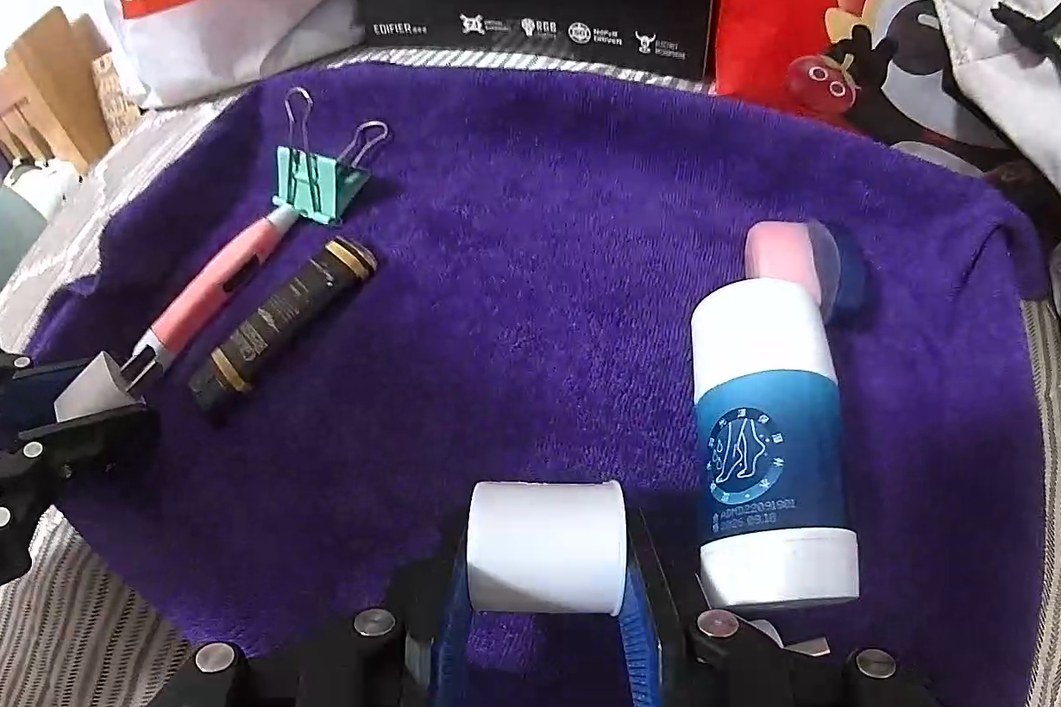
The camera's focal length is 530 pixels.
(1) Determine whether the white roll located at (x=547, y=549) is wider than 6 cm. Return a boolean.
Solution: false
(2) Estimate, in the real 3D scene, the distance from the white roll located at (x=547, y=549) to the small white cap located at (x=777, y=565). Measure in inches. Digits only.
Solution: 2
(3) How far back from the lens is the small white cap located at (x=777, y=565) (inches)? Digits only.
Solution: 4
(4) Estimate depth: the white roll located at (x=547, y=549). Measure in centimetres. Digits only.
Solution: 10
